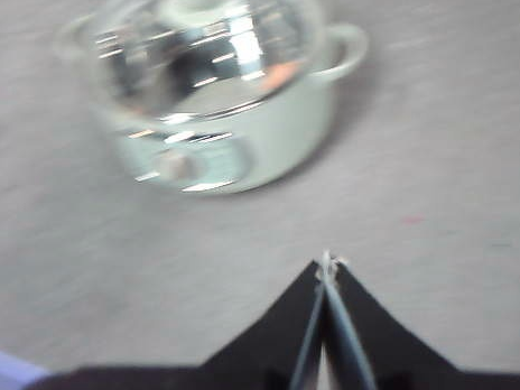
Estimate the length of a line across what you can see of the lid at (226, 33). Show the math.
Real span ≈ 23.3 cm
Endpoints: (88, 55), (322, 19)
Span in the image = √((322 − 88)² + (55 − 19)²) = 237 px
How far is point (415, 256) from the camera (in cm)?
49.9
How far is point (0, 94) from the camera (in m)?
0.64
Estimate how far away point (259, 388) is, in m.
0.06
